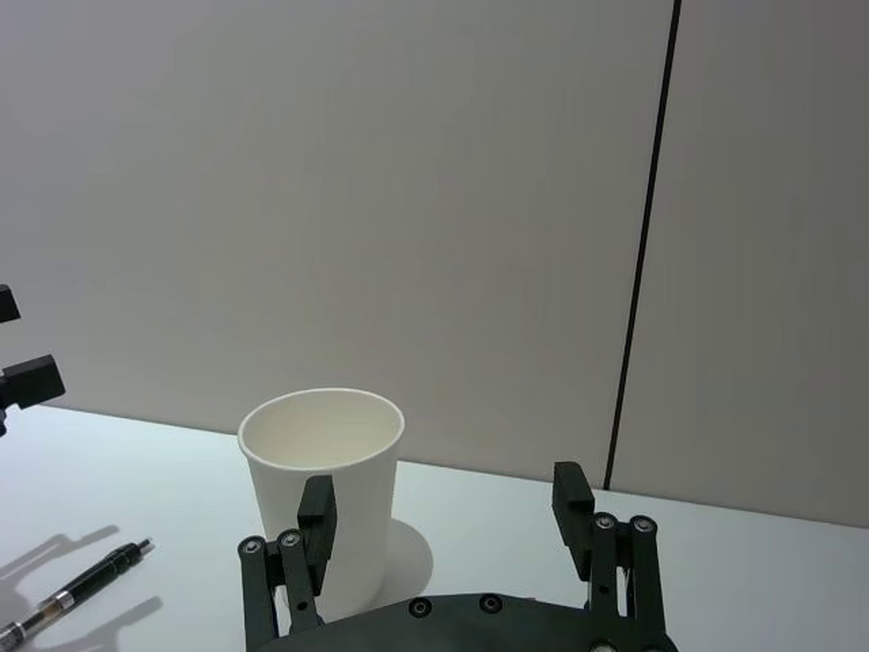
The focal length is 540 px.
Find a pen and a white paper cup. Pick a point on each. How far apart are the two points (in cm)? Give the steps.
Pen: at (128, 556), depth ≈ 34.9 cm
White paper cup: at (342, 433), depth ≈ 34.5 cm
Gap in the image plane ≈ 16.5 cm
Depth gap = 34.9 − 34.5 = 0.4 cm
Straight-line distance = √(gap in the image plane² + depth gap²) = √(16.5² + 0.4²) = 16.5 cm
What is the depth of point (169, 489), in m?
0.425
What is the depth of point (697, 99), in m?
0.322
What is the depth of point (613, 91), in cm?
33.3
